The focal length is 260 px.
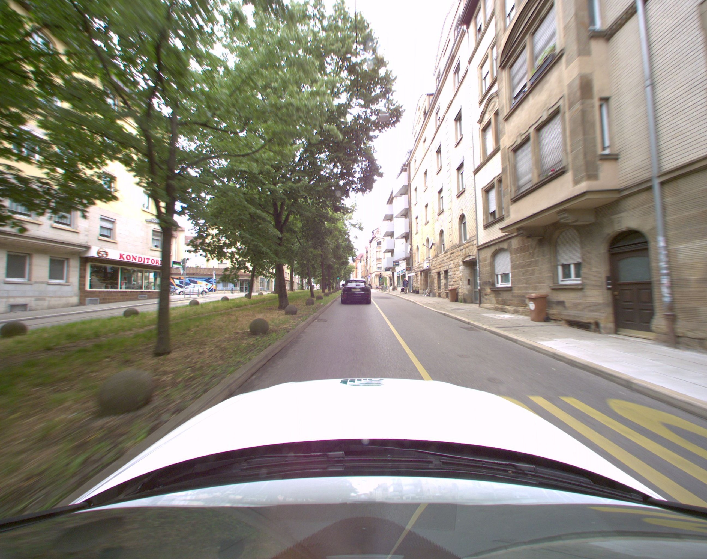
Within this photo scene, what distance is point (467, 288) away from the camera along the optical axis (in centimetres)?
1616

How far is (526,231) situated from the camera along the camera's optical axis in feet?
30.1

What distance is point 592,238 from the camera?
7.31 m

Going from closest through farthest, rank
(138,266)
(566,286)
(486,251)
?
(566,286)
(486,251)
(138,266)

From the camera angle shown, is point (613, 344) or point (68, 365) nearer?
point (68, 365)

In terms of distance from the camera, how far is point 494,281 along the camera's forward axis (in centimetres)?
1281

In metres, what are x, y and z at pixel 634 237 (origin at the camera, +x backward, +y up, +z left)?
(-6.48, 0.98, -6.76)

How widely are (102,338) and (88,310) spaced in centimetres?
1309

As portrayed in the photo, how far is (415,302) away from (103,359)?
16643mm

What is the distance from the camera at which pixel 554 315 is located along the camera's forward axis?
869 centimetres

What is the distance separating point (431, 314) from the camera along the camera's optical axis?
12.3m

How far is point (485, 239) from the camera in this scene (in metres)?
13.3

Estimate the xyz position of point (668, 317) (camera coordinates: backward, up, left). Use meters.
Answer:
(-5.45, -0.80, -6.39)

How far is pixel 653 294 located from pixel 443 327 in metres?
4.89

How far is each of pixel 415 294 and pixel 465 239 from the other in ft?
32.1

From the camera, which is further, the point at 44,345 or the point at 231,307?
the point at 231,307

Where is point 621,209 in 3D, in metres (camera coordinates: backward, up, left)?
(-6.47, 1.65, -6.43)

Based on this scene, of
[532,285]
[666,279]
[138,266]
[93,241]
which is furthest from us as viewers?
[138,266]

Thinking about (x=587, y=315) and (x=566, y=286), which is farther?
(x=566, y=286)

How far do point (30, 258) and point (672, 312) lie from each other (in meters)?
27.0

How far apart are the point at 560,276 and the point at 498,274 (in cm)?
374

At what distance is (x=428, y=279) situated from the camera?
24.6m

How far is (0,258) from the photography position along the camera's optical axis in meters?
13.6
